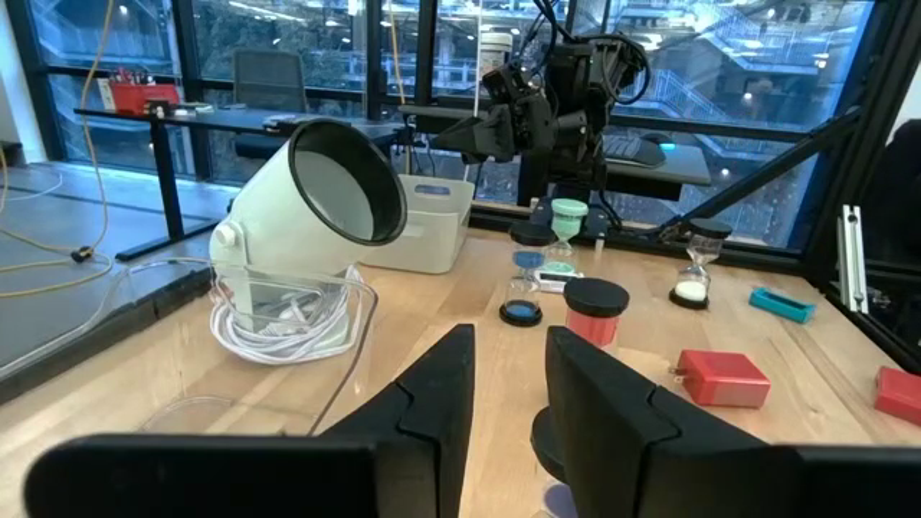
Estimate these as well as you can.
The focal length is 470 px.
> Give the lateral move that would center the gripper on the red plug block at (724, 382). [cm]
right: 20cm
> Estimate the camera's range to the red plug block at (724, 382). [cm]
37cm
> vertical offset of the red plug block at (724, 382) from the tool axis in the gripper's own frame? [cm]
down: 16cm
